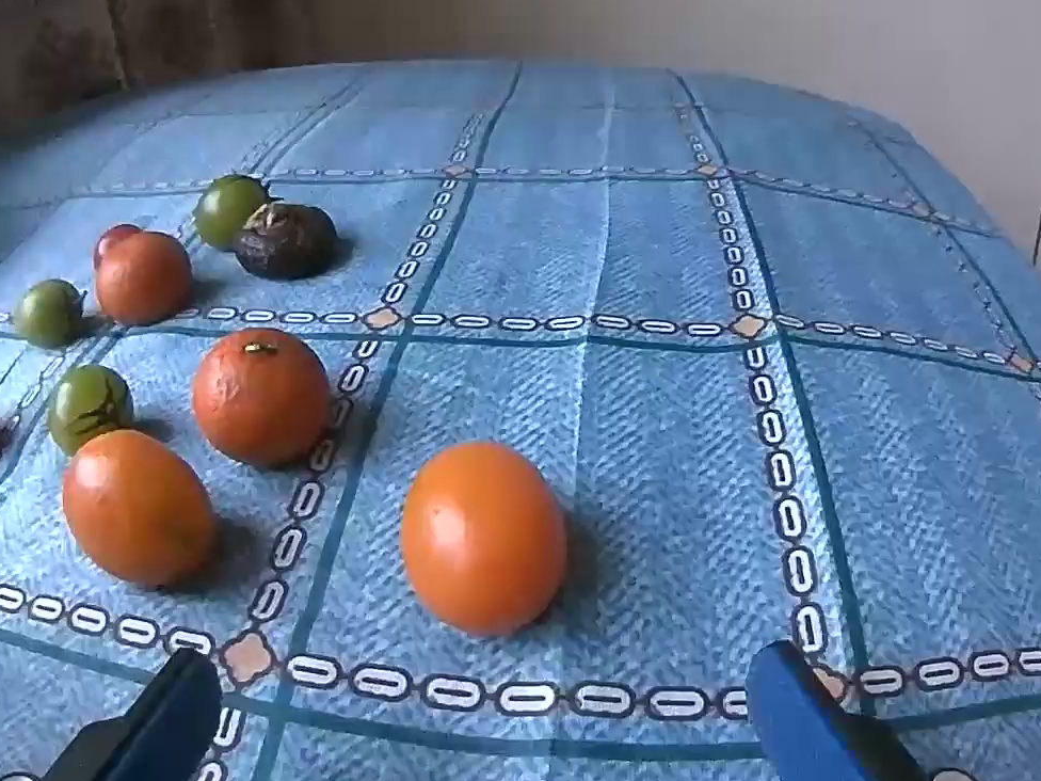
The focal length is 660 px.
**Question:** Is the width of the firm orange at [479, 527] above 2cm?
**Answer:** yes

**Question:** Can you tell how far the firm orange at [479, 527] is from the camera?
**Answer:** ~12.7cm

